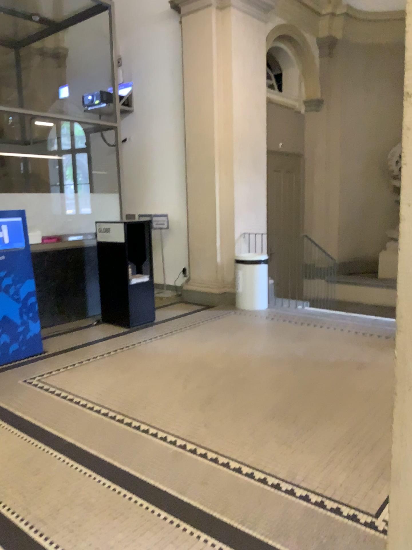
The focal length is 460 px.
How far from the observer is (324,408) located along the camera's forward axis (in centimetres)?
318

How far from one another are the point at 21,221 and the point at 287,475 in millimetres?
3396

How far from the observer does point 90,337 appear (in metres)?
4.99

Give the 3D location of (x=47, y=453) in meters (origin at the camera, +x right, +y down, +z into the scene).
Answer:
(-0.94, 1.05, 2.70)

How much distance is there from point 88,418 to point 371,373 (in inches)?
89.5

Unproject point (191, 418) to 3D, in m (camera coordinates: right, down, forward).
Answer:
(-0.11, 0.98, 3.09)

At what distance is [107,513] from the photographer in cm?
216

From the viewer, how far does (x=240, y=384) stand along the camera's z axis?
11.9 ft

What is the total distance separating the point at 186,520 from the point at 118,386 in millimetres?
1691

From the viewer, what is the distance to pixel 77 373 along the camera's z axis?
3.94 m

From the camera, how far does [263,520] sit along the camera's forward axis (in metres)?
2.08

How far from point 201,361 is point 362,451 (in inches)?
72.4

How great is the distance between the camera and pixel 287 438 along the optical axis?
2.79 meters

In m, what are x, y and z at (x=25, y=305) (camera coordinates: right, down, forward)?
(-1.73, 0.30, 4.38)

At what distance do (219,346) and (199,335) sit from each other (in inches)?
16.9

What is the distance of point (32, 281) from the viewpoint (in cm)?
477

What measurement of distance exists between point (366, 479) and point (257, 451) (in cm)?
61

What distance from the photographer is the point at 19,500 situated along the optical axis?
7.45 ft
